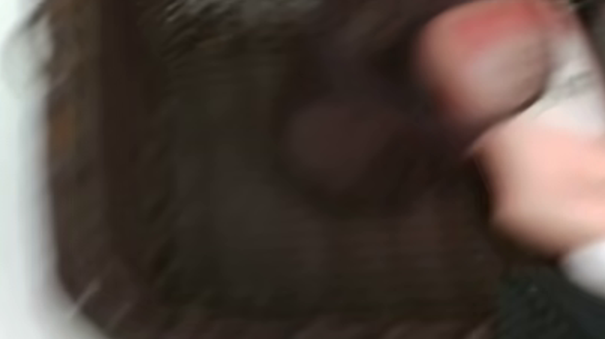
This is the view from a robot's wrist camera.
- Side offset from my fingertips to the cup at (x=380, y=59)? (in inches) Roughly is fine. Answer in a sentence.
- The left/right displacement of the cup at (x=380, y=59) relative to the tool tip is 3 inches to the right.
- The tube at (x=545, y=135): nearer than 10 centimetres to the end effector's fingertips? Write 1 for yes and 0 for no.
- 0
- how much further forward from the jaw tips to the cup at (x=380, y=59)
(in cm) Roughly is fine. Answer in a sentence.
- Along where the gripper points, the separation between its tips and the cup at (x=380, y=59) is 24 centimetres.
